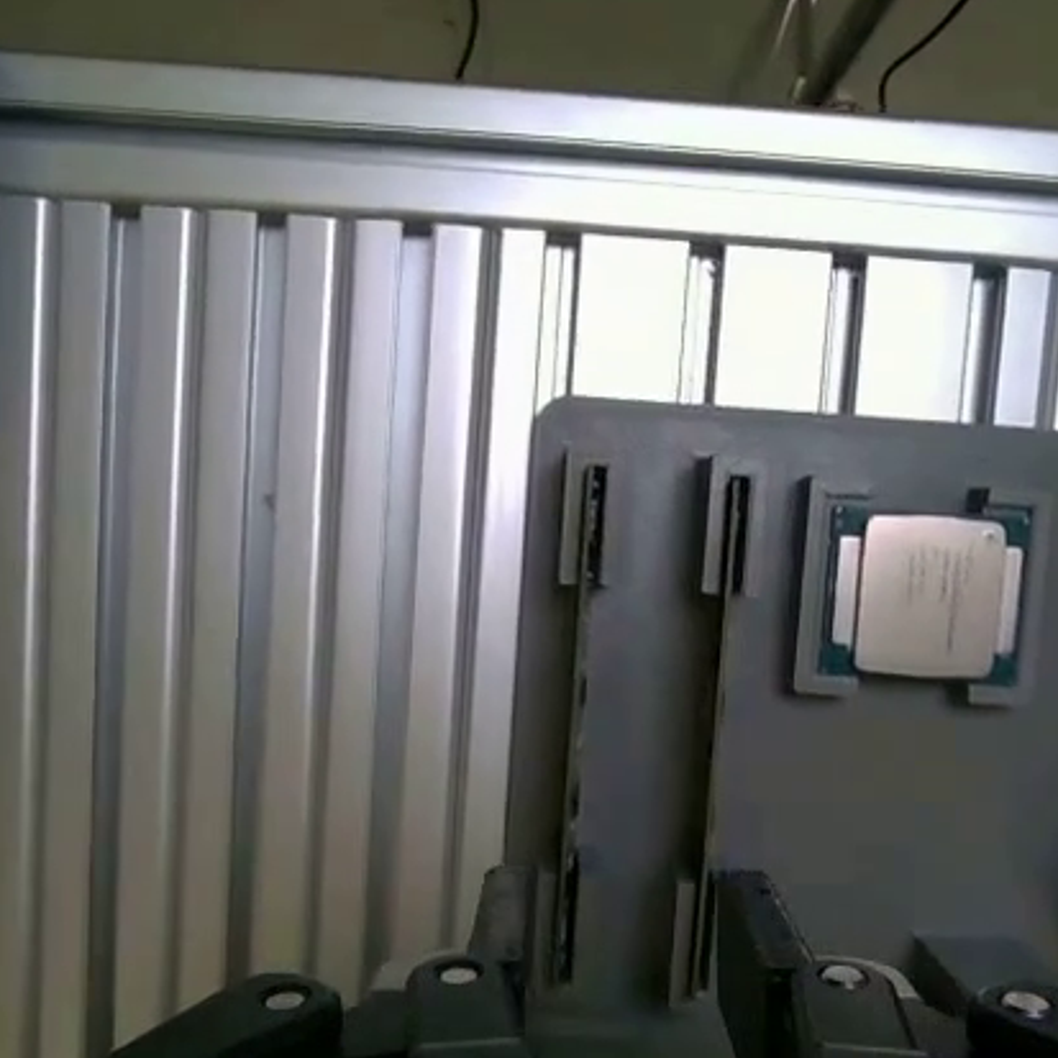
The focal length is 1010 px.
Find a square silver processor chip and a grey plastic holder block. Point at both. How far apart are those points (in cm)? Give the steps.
Square silver processor chip: at (931, 621), depth ≈ 26.3 cm
Grey plastic holder block: at (908, 808), depth ≈ 28.1 cm
Offset in the image plane ≈ 5.2 cm
Depth offset = 28.1 − 26.3 = 1.8 cm
Total distance = √(offset in the image plane² + depth offset²) = √(5.2² + 1.8²) = 5.5 cm
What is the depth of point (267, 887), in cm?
28.9
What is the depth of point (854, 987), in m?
0.104
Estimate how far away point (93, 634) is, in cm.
28.3
